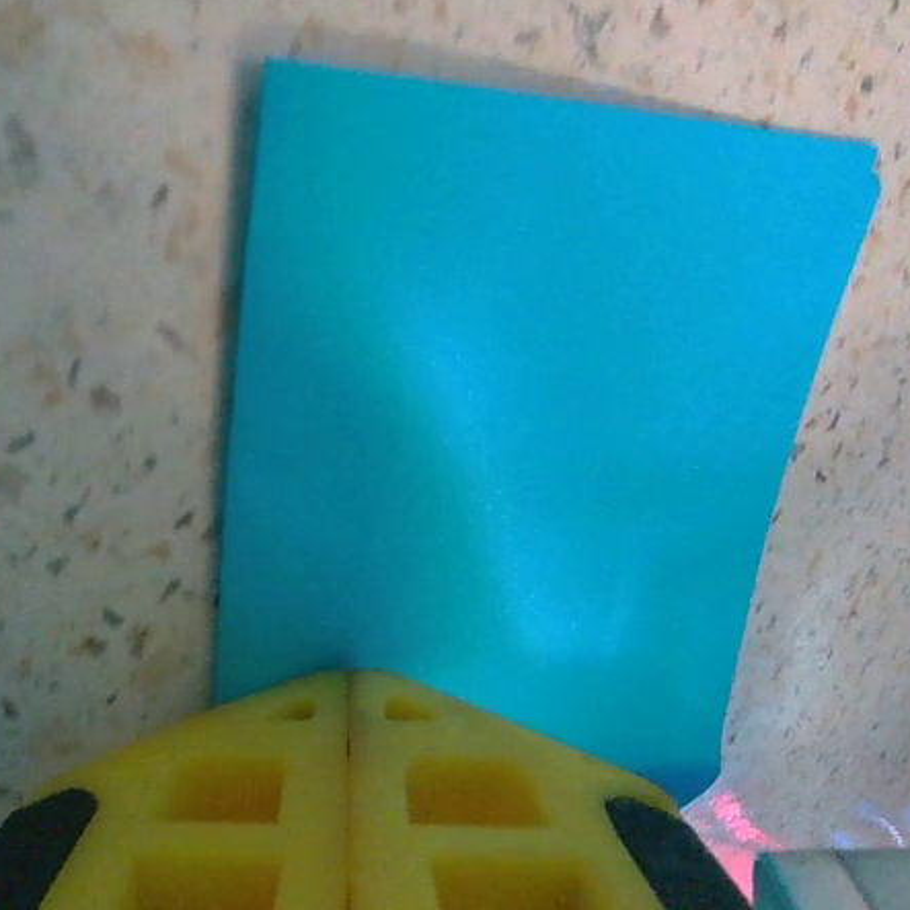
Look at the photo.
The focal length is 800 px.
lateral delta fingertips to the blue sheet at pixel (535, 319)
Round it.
Right: 2 centimetres

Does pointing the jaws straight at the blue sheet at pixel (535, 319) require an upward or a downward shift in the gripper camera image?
Up

